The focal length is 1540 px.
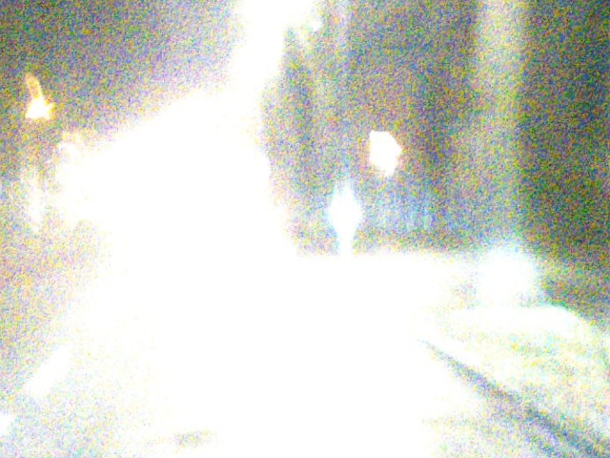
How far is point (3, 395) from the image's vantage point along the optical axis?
11.1 meters

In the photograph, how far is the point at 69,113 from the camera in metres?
55.9

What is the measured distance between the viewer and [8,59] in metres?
44.1

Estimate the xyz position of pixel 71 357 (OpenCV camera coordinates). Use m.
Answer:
(-2.07, 1.08, 13.63)

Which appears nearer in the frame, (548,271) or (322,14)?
(548,271)

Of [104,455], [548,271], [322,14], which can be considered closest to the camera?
[104,455]

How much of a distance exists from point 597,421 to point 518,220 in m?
5.84

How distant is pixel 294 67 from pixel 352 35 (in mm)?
10099

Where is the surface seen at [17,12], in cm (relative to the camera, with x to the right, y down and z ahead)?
(-818, -586, 4345)

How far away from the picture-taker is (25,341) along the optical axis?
1495 centimetres

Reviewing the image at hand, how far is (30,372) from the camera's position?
12.2m

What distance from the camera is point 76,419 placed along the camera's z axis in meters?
9.90

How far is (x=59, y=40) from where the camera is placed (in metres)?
55.8

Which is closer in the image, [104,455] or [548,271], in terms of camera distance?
[104,455]

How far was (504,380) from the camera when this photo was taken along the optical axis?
38.3ft

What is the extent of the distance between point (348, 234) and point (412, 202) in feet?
56.3

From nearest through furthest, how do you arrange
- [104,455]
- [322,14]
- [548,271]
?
1. [104,455]
2. [548,271]
3. [322,14]

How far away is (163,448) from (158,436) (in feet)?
1.67

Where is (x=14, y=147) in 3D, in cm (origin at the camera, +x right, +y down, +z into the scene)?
(-836, -223, 4403)

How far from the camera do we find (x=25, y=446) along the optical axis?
8.95 meters

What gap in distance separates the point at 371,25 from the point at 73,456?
31578 millimetres

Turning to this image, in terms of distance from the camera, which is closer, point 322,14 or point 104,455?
point 104,455

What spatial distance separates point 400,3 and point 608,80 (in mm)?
23151
